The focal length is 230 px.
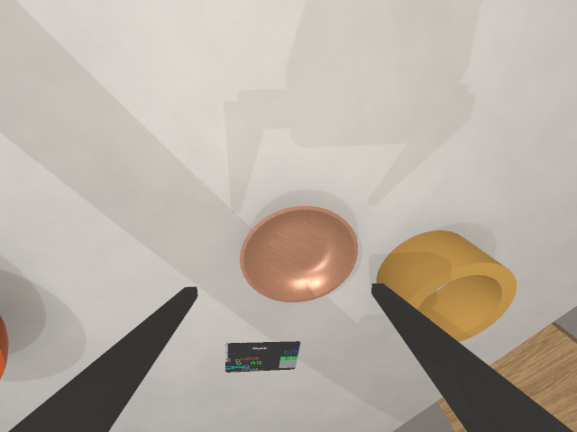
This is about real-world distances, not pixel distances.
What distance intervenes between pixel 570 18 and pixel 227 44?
0.221 m

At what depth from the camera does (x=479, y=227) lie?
22.4 cm

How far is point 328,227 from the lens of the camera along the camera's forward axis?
0.646 ft

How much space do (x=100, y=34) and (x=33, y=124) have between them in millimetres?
72

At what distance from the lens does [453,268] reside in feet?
0.582

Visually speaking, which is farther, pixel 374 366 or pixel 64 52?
pixel 374 366

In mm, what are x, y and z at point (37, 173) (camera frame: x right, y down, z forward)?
(-172, -29, 160)

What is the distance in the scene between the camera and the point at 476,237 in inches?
9.01

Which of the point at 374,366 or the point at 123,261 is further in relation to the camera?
the point at 374,366

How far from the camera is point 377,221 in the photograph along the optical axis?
0.683ft

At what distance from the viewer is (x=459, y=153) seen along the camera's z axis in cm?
18.7

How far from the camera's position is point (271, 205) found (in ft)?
0.623

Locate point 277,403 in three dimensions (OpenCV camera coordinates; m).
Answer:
(-0.016, 0.266, 0.331)

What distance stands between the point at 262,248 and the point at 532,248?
281mm

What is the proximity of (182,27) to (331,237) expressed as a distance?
0.572ft

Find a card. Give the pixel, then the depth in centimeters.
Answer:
(261, 356), 27.7 centimeters

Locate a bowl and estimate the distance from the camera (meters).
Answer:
(298,254), 0.210 meters

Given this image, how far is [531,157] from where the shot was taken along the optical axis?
0.196 meters
